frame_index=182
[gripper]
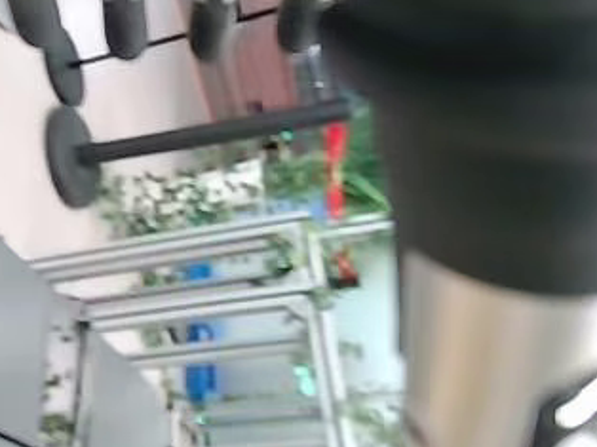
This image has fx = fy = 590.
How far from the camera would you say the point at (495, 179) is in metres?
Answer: 0.072
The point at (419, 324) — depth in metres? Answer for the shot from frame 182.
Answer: 0.097
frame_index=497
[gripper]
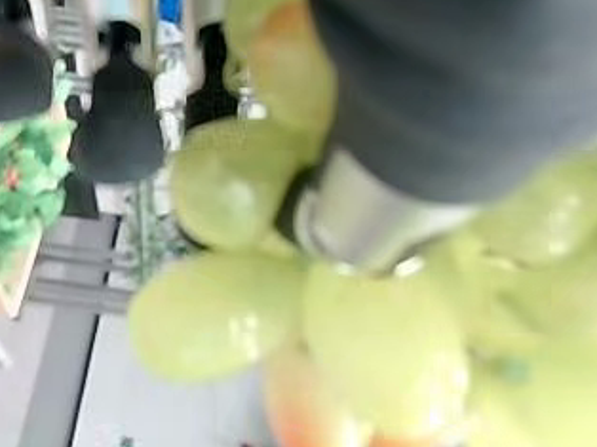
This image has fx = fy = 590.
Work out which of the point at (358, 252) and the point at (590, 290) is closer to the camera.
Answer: point at (358, 252)
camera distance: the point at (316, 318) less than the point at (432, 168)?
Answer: No.
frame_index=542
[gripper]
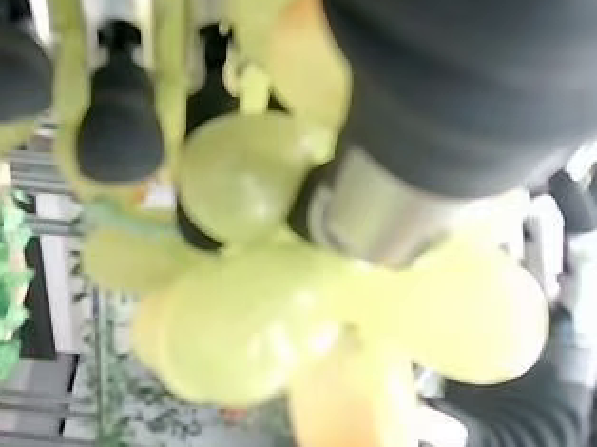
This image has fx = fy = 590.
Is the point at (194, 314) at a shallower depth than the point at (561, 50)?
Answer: No.
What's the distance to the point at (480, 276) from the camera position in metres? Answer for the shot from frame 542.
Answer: 0.137
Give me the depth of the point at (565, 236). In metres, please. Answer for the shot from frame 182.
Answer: 0.074
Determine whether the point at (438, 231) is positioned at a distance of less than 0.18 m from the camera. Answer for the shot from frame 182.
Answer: Yes.
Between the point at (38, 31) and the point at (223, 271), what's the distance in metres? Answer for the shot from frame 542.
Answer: 0.060
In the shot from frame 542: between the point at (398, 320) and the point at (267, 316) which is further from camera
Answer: point at (398, 320)
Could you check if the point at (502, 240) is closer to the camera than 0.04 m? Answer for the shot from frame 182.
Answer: No.
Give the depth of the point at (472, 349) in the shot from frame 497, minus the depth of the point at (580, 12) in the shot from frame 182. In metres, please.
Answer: 0.071
